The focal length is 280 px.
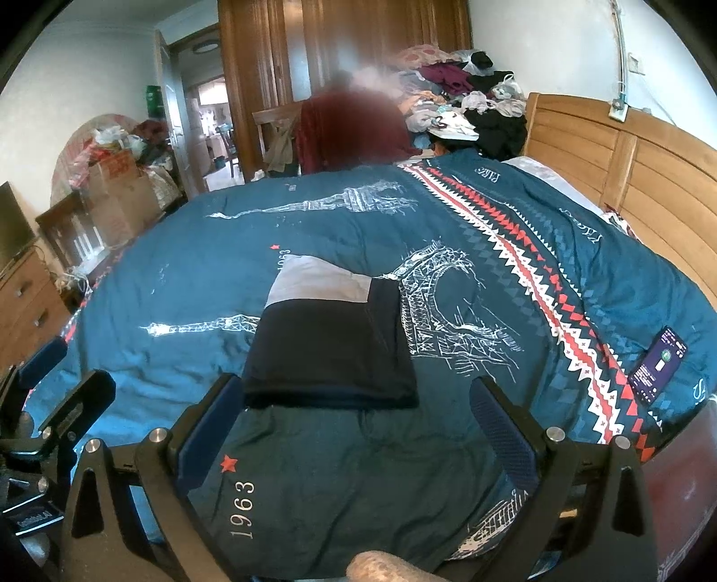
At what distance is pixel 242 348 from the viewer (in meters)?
0.471

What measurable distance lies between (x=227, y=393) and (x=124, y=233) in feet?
6.238

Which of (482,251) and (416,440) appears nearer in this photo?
(416,440)

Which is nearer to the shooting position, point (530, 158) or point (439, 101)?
point (530, 158)

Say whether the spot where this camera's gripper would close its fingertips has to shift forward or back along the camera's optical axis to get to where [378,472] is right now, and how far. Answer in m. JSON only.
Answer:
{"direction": "forward", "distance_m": 0.178}

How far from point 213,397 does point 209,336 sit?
1.524ft

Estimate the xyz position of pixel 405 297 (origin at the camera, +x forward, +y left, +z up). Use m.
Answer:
(0.534, -0.096, 0.004)

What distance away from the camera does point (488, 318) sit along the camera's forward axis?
46.1 cm

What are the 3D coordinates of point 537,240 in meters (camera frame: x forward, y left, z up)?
(0.579, -0.456, 0.150)

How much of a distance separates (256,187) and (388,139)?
2.455 ft

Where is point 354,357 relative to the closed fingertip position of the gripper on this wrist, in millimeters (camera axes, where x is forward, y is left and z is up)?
(283, 4, -50)

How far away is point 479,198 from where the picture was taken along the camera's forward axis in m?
0.804

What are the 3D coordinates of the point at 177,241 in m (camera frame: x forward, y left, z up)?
(0.798, 0.617, 0.201)

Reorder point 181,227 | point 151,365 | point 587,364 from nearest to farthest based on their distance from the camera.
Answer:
point 587,364
point 151,365
point 181,227

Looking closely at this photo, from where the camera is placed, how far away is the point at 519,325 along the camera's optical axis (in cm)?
43.9

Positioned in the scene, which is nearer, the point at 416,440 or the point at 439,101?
the point at 416,440

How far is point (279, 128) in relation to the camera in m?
1.545

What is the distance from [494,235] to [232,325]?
648mm

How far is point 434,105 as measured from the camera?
1.299m

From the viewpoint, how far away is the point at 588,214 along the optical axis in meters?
0.558

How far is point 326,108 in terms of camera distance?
1.257 m

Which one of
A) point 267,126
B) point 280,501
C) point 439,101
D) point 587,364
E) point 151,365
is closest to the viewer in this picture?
point 280,501

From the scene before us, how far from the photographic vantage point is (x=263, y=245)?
739 millimetres

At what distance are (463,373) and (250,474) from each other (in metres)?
0.344

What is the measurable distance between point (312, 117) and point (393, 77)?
0.618 metres

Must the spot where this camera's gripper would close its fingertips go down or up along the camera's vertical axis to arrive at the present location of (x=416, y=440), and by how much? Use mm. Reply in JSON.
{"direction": "down", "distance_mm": 153}

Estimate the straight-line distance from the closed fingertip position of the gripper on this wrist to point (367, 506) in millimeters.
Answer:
261
